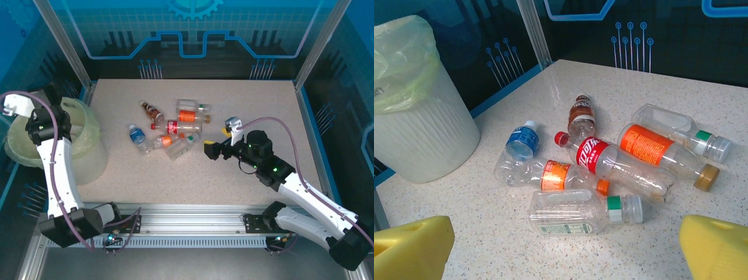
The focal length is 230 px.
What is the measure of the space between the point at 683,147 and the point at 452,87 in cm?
48.0

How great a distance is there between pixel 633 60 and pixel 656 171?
0.424 metres

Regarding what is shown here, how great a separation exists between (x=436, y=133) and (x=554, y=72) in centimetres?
45.4

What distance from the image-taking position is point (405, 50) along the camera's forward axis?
1.245 ft

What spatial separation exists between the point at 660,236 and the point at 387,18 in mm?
747

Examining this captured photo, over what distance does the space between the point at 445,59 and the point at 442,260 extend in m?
0.714

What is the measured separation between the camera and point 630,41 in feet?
2.027

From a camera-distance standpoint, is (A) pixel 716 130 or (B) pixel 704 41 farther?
(B) pixel 704 41

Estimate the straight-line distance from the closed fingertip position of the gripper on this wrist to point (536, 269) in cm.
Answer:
28.3

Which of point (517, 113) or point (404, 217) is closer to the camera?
point (404, 217)

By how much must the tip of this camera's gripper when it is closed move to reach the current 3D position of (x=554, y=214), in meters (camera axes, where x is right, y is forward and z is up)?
(-0.011, 0.233, -0.068)

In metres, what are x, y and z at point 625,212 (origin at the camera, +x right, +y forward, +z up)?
(0.088, 0.317, -0.098)

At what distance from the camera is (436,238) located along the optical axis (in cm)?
8.3

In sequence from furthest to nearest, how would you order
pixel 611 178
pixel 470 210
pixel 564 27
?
pixel 564 27 > pixel 470 210 > pixel 611 178

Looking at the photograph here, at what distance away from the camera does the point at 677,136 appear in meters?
0.385

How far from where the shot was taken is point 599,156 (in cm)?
38.1

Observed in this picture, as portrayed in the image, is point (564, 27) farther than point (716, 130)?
Yes

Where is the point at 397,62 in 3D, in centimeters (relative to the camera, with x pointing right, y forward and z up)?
(-26.7, 36.7, 12.9)

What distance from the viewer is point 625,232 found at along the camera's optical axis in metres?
0.337

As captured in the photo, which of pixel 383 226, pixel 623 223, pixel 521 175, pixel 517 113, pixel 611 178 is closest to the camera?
pixel 623 223

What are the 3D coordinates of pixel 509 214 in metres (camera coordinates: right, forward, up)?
(-0.094, 0.413, -0.131)

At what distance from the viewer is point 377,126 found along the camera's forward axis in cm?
41.2

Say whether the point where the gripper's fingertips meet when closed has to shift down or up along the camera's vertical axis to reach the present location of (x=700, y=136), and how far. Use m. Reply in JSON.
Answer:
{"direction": "up", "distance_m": 0.044}

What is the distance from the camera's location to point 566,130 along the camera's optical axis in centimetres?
54.3

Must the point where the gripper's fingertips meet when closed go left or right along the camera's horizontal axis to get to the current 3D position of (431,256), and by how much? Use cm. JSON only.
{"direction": "left", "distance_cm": 4.7}

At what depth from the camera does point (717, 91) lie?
505 millimetres

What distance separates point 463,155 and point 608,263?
40.6 cm
